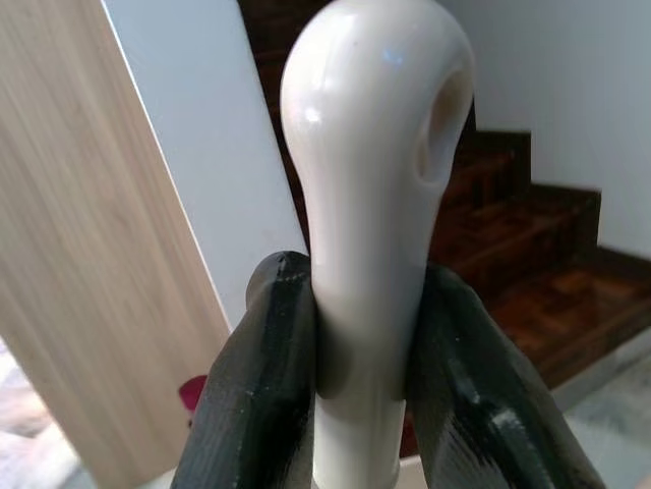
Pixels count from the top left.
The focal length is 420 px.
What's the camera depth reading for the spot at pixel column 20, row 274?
910 mm
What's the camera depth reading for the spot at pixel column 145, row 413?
1079 mm
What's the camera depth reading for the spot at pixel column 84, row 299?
959 mm
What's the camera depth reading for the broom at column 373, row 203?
62 mm
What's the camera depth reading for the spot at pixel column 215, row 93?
550 mm
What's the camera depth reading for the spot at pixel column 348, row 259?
67 mm
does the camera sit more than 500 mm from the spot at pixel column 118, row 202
Yes
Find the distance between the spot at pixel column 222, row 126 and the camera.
565 mm
